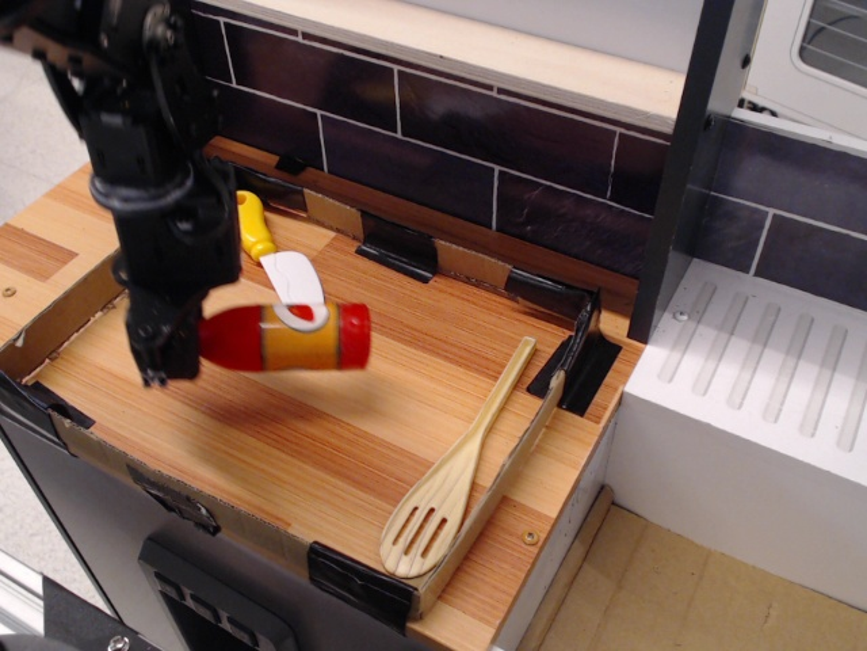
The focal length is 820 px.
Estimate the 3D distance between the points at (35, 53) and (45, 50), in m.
0.010
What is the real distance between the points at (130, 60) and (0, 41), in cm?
3.7
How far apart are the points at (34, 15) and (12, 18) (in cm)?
0.5
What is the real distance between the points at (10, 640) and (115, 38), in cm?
18.7
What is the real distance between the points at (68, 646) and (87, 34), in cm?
18.6
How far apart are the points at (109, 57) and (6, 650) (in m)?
0.183
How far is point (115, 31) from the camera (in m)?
0.252
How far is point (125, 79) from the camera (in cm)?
27.3
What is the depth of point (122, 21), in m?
0.255
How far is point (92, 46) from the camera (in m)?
0.245
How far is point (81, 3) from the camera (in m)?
0.243
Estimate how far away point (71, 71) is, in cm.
28.0
